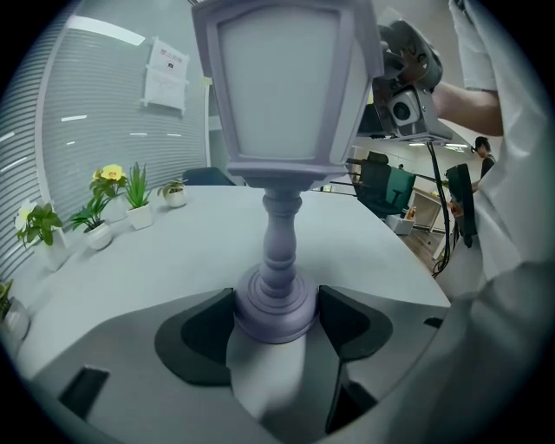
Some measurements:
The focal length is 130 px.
<question>Where along the depth axis is pixel x=207, y=272, counting from the camera in mm?</question>
<answer>135 mm</answer>
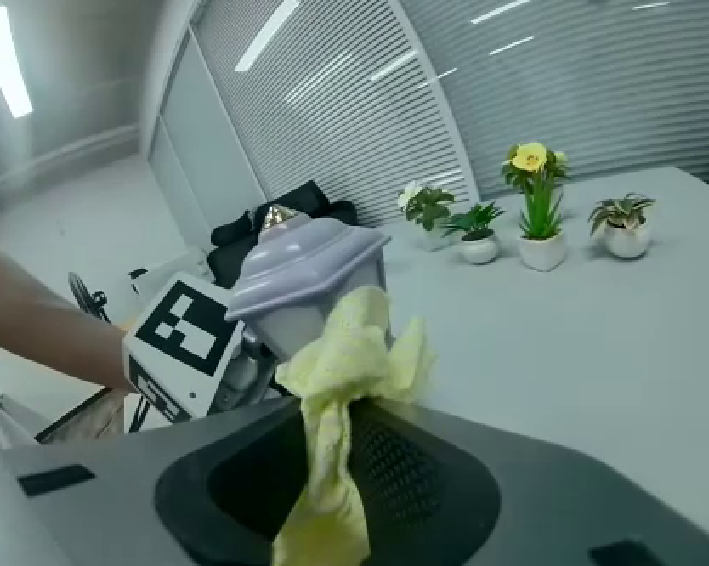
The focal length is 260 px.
<question>Where along the depth axis is pixel x=303, y=186, counting from the camera in mm?</question>
<answer>1061 mm</answer>
